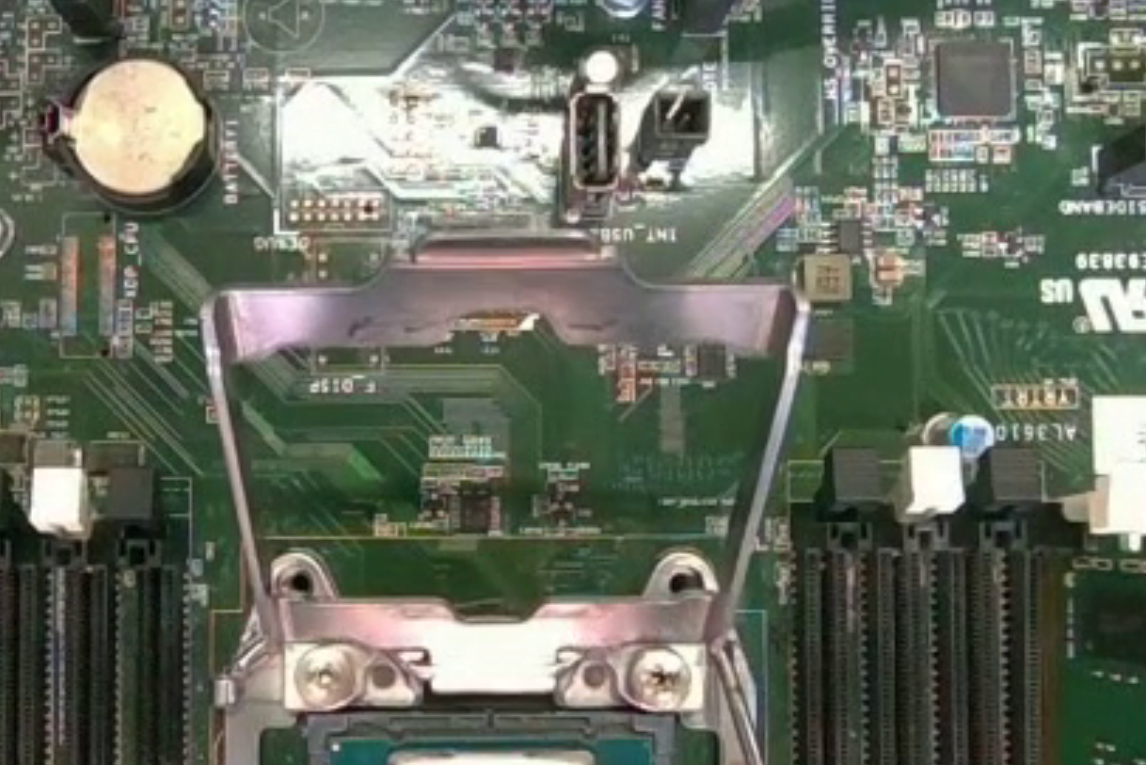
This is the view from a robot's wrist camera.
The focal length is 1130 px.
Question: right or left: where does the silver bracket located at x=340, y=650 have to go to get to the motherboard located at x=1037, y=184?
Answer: Right

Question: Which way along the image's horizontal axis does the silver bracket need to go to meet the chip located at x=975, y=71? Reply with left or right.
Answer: Right

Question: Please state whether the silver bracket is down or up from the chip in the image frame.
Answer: Down

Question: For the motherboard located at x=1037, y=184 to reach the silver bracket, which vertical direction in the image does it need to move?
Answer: Down

